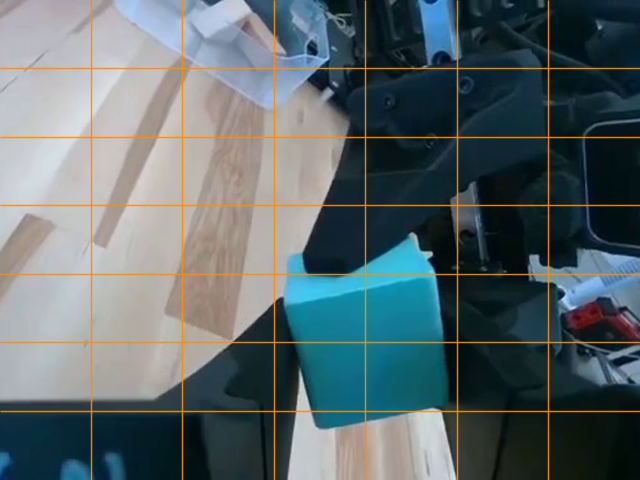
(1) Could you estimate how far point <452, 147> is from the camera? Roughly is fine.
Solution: approx. 11 cm
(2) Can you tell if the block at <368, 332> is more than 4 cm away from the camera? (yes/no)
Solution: yes
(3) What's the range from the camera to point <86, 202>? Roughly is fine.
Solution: approx. 27 cm
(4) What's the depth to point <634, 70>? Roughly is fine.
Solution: approx. 16 cm
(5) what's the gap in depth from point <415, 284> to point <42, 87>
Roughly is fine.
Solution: approx. 21 cm
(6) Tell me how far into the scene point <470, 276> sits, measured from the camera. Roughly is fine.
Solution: approx. 15 cm
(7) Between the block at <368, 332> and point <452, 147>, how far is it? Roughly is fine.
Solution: approx. 5 cm
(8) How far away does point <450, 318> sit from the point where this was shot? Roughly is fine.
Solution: approx. 9 cm
